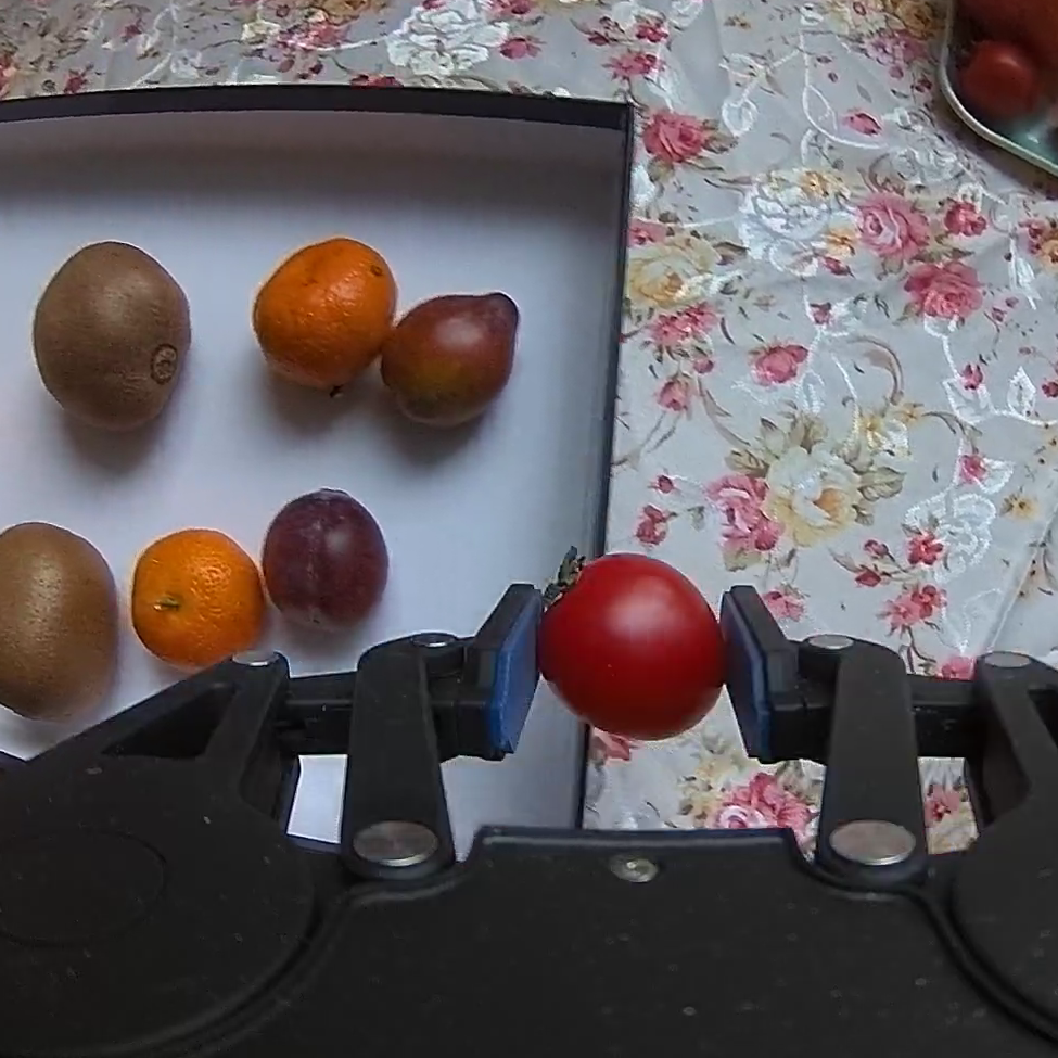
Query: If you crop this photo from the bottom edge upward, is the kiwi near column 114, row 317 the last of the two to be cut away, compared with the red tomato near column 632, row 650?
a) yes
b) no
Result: a
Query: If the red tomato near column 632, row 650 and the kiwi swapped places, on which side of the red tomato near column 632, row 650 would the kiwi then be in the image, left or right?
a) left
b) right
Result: b
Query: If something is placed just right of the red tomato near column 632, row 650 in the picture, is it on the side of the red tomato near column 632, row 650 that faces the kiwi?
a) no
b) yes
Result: a
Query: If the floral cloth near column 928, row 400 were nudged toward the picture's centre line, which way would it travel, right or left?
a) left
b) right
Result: a
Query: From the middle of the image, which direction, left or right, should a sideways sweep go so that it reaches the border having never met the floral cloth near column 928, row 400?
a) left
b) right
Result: a
